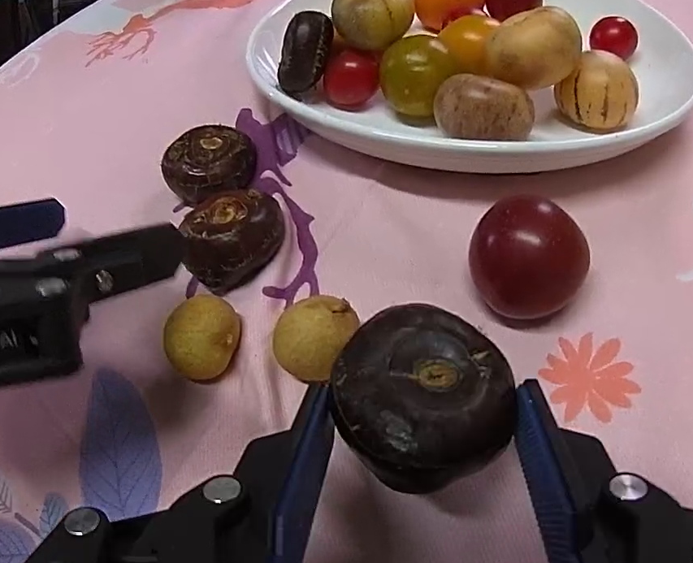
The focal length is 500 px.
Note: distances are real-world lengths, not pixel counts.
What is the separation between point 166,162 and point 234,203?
0.183ft

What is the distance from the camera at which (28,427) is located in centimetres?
16.3

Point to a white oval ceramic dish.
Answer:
(669, 94)

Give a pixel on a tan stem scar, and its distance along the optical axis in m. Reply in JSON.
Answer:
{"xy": [437, 372], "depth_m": 0.110}

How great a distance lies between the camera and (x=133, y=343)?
181 millimetres

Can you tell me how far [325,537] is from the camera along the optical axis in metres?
0.13

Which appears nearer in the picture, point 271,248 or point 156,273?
point 156,273

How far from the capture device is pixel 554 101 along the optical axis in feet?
0.74

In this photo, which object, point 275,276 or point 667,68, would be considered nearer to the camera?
point 275,276

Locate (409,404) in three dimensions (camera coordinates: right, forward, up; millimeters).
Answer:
(13, 105, -27)

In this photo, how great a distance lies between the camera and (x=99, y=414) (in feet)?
0.54

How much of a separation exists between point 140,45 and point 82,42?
0.308 ft

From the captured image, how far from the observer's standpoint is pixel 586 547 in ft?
0.20

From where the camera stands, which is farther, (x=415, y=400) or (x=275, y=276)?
(x=275, y=276)

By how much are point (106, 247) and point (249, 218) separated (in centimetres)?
6.0

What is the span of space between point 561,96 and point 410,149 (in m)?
0.09

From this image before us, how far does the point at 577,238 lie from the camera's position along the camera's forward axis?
144 mm

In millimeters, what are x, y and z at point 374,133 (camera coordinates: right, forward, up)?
(10, 180, 55)

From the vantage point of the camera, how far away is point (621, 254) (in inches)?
6.69
